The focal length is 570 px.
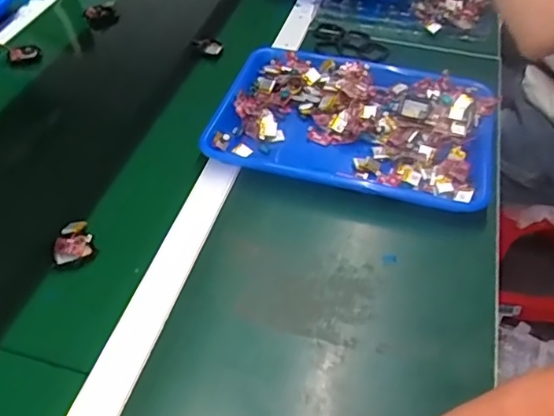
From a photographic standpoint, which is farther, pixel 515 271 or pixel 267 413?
pixel 515 271

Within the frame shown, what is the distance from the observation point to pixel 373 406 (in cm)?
47.4

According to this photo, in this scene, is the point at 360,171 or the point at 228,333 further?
the point at 360,171

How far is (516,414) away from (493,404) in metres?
0.016

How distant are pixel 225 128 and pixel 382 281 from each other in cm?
28.0

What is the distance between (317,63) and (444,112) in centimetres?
18.7

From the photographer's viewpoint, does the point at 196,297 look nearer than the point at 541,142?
Yes

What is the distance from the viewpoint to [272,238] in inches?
23.21

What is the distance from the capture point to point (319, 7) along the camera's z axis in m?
0.929

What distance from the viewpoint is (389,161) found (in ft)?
2.189

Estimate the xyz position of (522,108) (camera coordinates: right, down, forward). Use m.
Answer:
(0.453, -0.184, 1.045)

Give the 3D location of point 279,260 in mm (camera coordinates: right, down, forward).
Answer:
(3, 52, 564)

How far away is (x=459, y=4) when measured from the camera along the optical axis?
0.900m

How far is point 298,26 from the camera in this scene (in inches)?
35.58

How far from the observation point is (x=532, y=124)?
987mm

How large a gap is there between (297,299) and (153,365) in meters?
0.143

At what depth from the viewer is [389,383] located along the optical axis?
1.597 feet

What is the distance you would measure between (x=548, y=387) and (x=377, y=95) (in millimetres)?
431

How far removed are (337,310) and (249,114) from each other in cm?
28.3

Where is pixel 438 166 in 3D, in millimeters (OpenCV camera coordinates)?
(185, -47, 646)

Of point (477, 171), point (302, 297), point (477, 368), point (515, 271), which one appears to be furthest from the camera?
point (515, 271)

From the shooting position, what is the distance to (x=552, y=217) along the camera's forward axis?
108.5 cm

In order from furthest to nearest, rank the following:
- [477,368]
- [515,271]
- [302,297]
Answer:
1. [515,271]
2. [302,297]
3. [477,368]
